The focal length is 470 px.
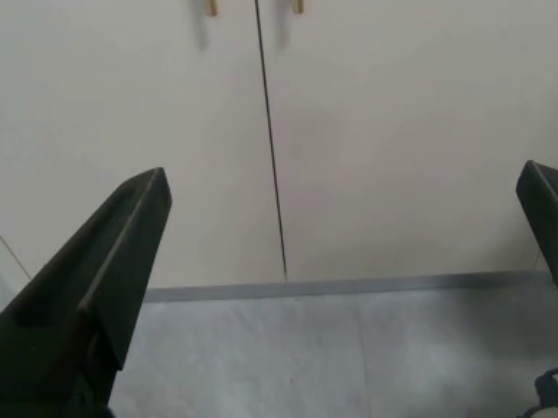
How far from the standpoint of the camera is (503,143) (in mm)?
562

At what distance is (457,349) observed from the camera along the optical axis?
76.0 cm

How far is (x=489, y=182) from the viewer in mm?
608

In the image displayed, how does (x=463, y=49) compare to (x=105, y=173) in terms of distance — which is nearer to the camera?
(x=463, y=49)

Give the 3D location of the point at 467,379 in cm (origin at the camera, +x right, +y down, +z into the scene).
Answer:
(30.0, 27.1, 72.4)

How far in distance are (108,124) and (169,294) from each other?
385mm

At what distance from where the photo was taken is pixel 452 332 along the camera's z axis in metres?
0.78

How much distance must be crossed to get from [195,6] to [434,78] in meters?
0.26

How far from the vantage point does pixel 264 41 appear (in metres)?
0.48

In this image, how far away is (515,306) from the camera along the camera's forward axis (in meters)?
0.80

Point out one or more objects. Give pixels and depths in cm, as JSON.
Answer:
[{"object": "cupboard doors", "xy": [430, 95], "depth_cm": 51.7}]

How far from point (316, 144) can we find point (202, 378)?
0.43 m

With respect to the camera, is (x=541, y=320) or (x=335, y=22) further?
(x=541, y=320)

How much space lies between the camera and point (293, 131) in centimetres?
55.4

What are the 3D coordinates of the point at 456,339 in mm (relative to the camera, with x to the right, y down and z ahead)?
(300, 219, 771)

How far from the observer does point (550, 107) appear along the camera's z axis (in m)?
0.53

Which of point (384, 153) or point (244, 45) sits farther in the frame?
point (384, 153)

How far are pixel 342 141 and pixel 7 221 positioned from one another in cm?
45.7
